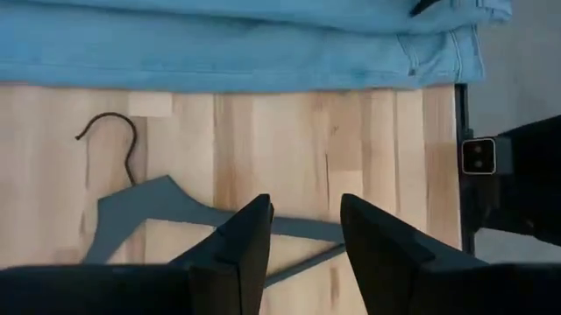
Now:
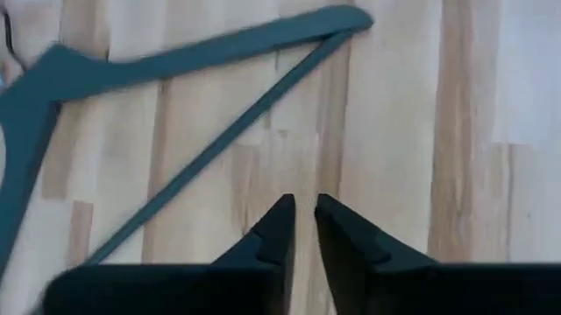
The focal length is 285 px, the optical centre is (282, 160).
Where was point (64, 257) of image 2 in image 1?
out of view
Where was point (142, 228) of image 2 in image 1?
out of view
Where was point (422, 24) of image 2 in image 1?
[192, 144]
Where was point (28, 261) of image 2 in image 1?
out of view
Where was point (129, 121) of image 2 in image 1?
out of view
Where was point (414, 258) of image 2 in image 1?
on the gripper
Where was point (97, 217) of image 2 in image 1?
out of view
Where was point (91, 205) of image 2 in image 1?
out of view
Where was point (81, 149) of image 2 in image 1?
out of view
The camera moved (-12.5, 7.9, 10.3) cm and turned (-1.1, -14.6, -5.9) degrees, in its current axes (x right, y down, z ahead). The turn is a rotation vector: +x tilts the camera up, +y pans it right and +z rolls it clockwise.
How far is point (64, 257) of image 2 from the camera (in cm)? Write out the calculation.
Same point in image 1: out of view, so can't triangulate
Estimated depth ≈ 22.4 cm
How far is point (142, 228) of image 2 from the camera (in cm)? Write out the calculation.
Same point in image 1: out of view, so can't triangulate
Estimated depth ≈ 22.3 cm
